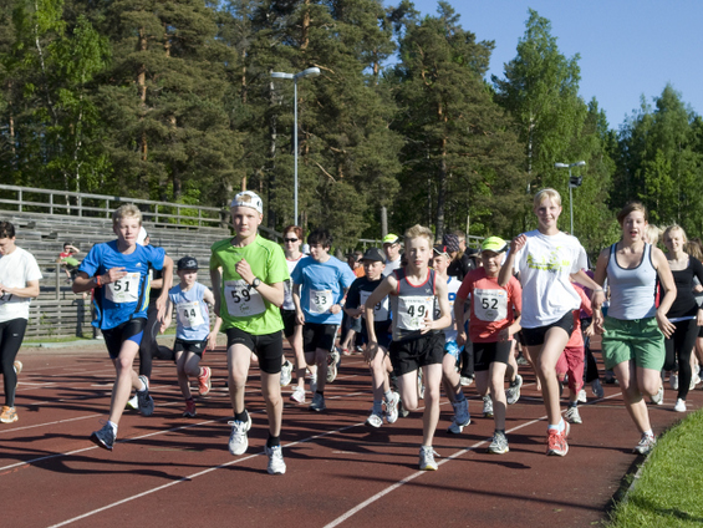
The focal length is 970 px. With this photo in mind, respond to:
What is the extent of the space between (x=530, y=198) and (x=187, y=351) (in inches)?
1853

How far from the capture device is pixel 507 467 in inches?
291

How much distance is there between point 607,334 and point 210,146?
36879 millimetres

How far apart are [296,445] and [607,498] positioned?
3.05 meters

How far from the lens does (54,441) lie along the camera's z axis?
8840 mm

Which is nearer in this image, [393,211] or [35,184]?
[35,184]

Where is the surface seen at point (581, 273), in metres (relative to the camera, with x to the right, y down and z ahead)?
(1.84, 0.08, 7.83)

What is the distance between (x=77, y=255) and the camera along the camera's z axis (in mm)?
28415

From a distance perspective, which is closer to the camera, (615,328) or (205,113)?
(615,328)

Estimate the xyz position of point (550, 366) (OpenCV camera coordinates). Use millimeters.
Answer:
(1519, 784, 7459)

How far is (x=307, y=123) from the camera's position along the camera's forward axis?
45972 millimetres

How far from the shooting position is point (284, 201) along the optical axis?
44.9 m

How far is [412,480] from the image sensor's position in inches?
271

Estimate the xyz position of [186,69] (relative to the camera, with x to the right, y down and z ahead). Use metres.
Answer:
(-7.50, -8.83, 44.18)

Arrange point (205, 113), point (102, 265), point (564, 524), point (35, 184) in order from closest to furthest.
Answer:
point (564, 524) → point (102, 265) → point (205, 113) → point (35, 184)

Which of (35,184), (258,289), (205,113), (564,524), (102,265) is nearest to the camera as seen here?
(564,524)

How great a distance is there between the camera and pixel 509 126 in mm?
62026

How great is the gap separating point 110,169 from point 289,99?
37.3 ft

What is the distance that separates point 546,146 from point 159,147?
29469mm

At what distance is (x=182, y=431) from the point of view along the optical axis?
9.37m

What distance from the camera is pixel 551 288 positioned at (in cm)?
768

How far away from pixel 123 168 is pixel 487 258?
1476 inches
